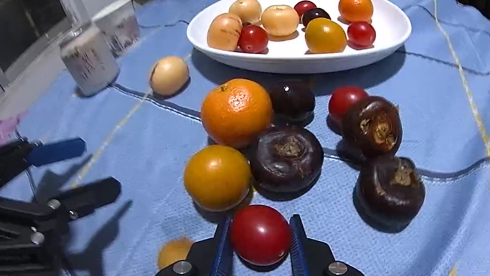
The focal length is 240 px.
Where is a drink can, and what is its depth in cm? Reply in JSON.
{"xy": [89, 61], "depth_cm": 22.9}
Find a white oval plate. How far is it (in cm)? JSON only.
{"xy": [398, 44], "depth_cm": 16.6}
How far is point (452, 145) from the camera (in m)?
0.141
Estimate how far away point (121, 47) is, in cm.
31.1
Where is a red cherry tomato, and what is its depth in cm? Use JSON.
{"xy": [260, 234], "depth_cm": 10.6}
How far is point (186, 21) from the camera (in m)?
0.347
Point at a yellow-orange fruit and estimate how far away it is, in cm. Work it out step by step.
Position in the image: (217, 177)
Opposite edges: (190, 196), (247, 159)
Apparent size = √((247 − 190)² + (196 − 159)²) = 68 px
Real size ≈ 3.6 cm
Depth = focal length × real size ÷ apparent size = 240 × 3.6 ÷ 68 = 12.7 cm
